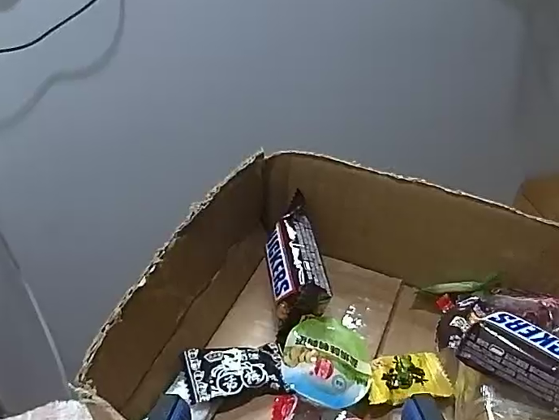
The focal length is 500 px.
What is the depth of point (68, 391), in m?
0.808
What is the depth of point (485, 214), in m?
0.241
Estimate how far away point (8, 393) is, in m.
0.765
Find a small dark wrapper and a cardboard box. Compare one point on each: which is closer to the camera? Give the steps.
Small dark wrapper: pixel (298, 281), depth: about 22.9 cm
Cardboard box: pixel (389, 233), depth: about 26.6 cm
Compare the depths: 22.9 < 26.6
Answer: small dark wrapper
